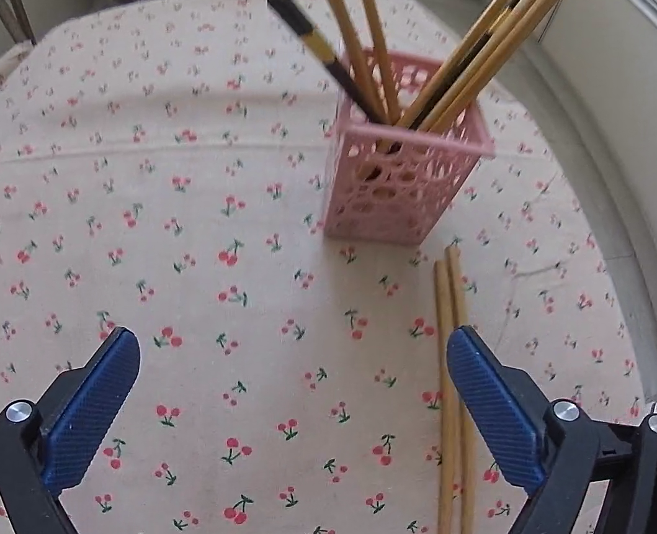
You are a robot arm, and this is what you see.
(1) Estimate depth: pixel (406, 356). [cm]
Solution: Approx. 22.7 centimeters
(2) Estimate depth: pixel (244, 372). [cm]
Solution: Approx. 20.8 centimeters
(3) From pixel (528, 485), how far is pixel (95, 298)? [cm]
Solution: Approx. 23.8 centimeters
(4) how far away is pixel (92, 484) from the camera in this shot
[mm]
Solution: Approx. 162 millimeters
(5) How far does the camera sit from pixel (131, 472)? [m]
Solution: Approx. 0.171 meters
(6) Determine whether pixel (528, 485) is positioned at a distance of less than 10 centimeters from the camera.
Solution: Yep
